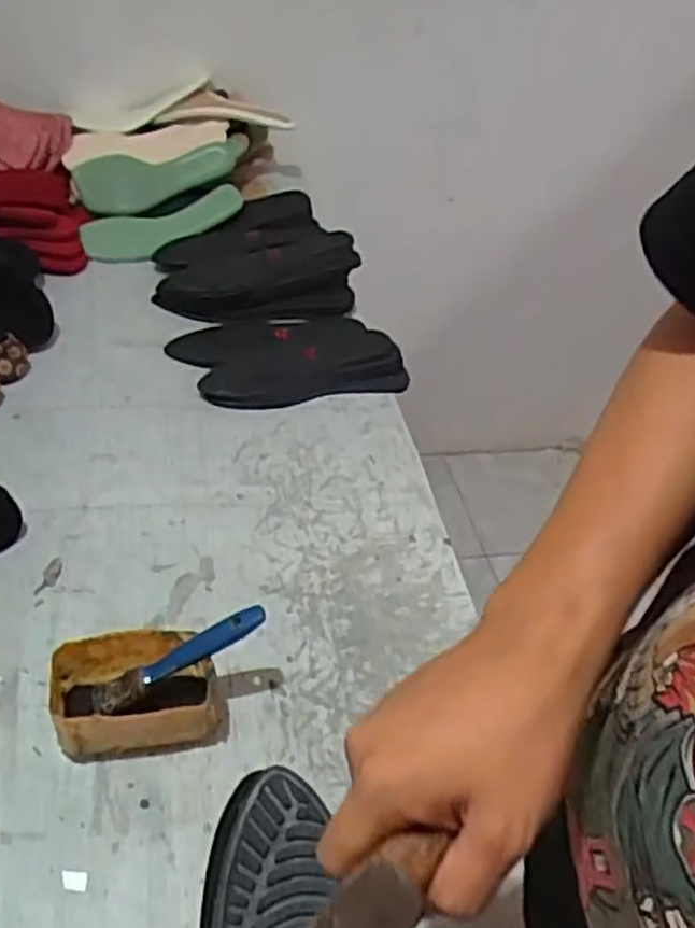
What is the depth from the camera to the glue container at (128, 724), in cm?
65.0
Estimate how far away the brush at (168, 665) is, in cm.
64.6
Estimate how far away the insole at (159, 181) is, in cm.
119.1
